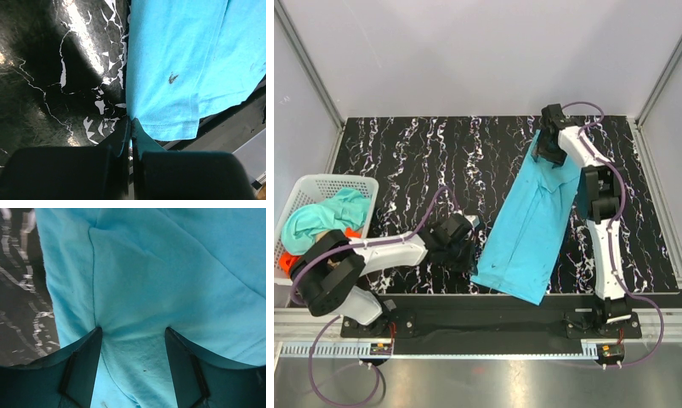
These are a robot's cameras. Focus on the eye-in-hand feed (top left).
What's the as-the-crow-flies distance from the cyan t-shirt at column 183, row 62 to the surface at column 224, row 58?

5.6 centimetres

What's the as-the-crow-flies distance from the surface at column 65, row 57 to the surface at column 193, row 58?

10.5 centimetres

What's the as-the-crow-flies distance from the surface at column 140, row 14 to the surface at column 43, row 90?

8.1 centimetres

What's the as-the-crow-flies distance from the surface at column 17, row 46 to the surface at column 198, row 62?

13.7 centimetres

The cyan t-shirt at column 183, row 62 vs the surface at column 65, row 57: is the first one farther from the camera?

Yes

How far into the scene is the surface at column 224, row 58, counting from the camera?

16.4 centimetres

